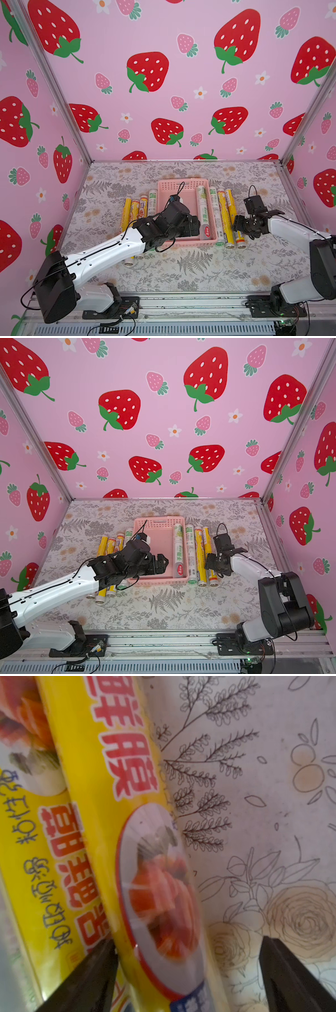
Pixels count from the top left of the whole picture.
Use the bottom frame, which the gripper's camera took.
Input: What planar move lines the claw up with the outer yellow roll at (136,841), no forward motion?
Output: Left: 1.9 centimetres; up: 4.9 centimetres.
